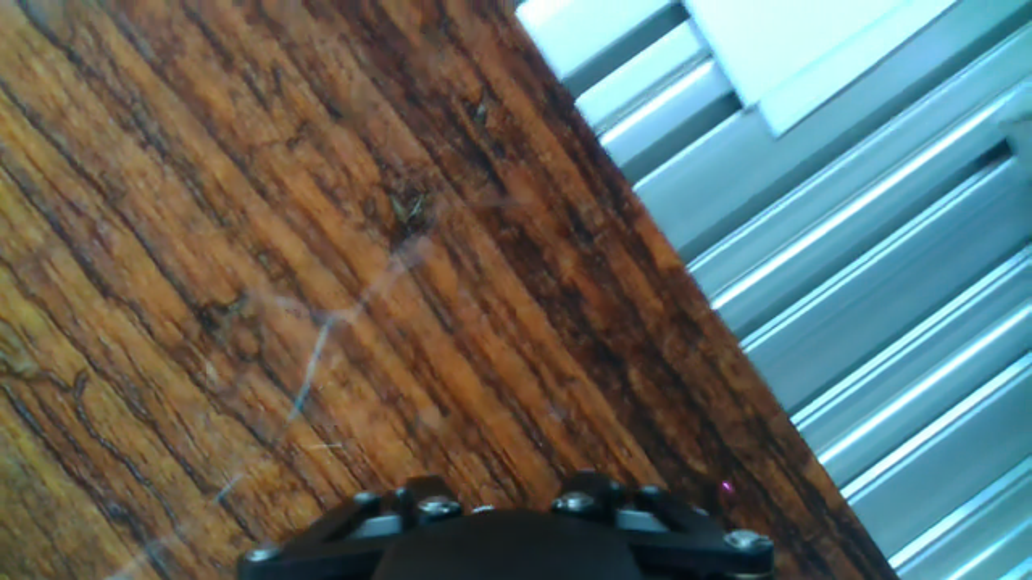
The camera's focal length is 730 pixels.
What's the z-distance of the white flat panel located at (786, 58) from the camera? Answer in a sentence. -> The camera's distance to the white flat panel located at (786, 58) comes out to 28.0 cm.
